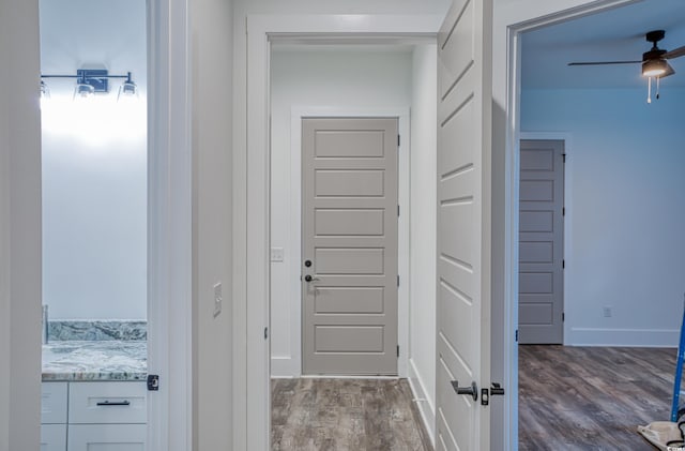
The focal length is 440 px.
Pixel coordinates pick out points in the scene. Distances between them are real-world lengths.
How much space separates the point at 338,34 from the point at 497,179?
95 centimetres

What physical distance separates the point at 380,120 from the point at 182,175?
2821 mm

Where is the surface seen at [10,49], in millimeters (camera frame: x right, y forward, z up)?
(-473, 630, 250)

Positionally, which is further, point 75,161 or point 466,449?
point 75,161

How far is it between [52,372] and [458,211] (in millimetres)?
1587

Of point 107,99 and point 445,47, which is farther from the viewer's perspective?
point 107,99

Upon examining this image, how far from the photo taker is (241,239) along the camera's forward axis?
6.50 ft

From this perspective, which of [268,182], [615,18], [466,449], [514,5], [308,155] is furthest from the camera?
[308,155]

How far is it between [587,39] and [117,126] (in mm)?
3401

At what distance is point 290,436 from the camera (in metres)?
2.90

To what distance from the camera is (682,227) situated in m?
4.89

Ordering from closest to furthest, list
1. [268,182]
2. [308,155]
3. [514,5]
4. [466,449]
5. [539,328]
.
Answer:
1. [466,449]
2. [514,5]
3. [268,182]
4. [308,155]
5. [539,328]

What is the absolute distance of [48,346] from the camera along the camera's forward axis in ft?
6.30

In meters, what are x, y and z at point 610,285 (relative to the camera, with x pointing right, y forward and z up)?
(3.01, 4.96, -0.67)

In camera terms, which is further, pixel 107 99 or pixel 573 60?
pixel 573 60

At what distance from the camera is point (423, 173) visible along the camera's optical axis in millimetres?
3283

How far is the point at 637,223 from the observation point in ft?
16.2

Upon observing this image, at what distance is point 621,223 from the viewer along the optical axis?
495cm

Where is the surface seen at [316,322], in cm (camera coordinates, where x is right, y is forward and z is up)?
(-23, 395, -87)

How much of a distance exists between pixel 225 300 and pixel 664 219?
509cm

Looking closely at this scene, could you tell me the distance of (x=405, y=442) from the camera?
110 inches

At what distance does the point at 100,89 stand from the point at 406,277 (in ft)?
8.99

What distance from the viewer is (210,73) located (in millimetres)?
1590
